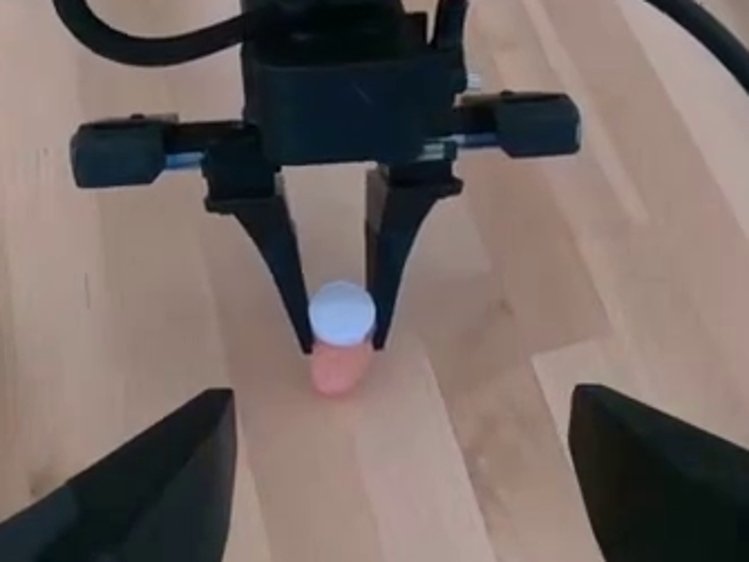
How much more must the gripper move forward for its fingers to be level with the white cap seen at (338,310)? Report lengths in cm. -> The white cap seen at (338,310): 17.1 cm.
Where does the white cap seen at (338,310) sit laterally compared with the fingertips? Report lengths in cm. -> Something like 1.3 cm to the left.
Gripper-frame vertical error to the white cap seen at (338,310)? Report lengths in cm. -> Move the gripper 4.9 cm down.
